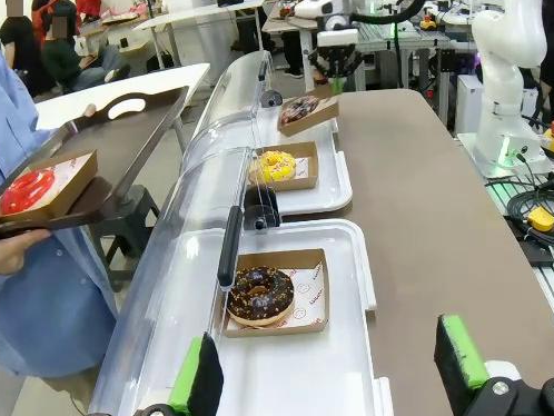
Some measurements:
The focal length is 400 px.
### If I'm looking through this camera, how far away is the chocolate donut at (259, 293)?
51.8 centimetres

### How far away from the viewer does the red donut at (27, 190) sit?
42.0 centimetres

### Checking: how far is the yellow donut at (276, 165) from my camera right now?
76.1 centimetres

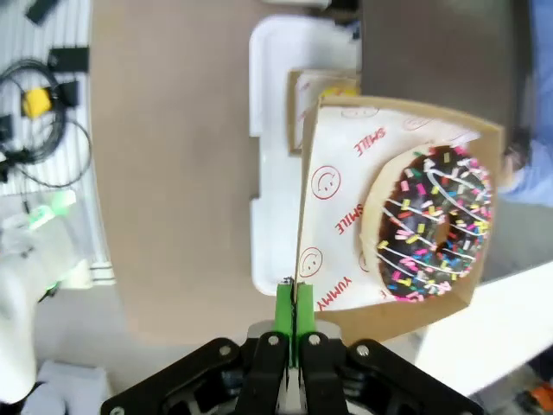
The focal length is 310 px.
### If I'm looking through this camera, how far away is the cardboard box at (346, 216)?
17.2 centimetres

### How far away from the viewer does point (100, 229) sit?
61.6 centimetres

### Checking: how far is point (547, 219) from my camera right now?
72.7 centimetres

